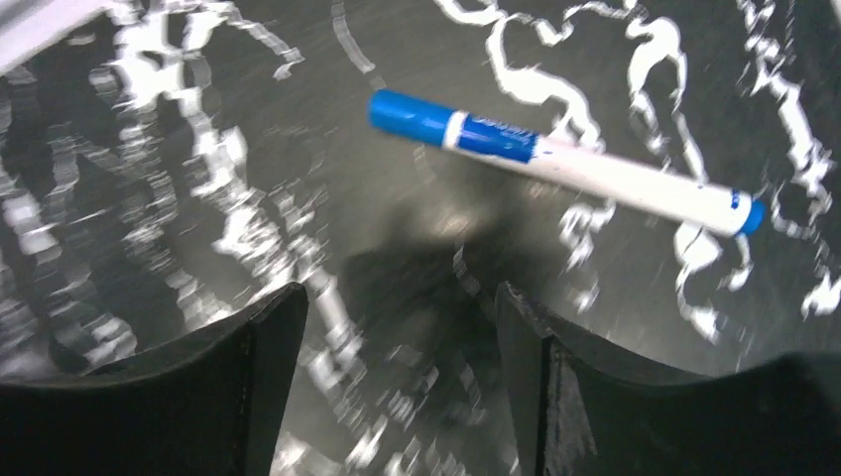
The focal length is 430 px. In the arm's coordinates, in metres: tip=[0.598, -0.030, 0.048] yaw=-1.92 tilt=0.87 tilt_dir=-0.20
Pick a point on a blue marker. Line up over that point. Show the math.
Blue marker: pixel (566, 169)
Where the gripper would land: (414, 282)
Error right in the picture: about 0.060 m
Error up in the picture: about 0.045 m
Picture right, in the arm's axes = (cos(yaw), sin(yaw)) = (cos(-1.92), sin(-1.92)) = (-0.342, -0.940)
Picture up, in the arm's axes = (-sin(yaw), cos(yaw)) = (0.940, -0.342)
Move = error right * picture right + error up * picture up = 0.060 * (-0.342, -0.940) + 0.045 * (0.940, -0.342) = (0.022, -0.072) m
New position = tip + move = (0.598, -0.030) + (0.022, -0.072) = (0.620, -0.102) m
Distance to move = sqrt(0.022^2 + (-0.072)^2) = 0.075 m
Already lined up (within 0.02 m)? 0.075 >= 0.02, so no
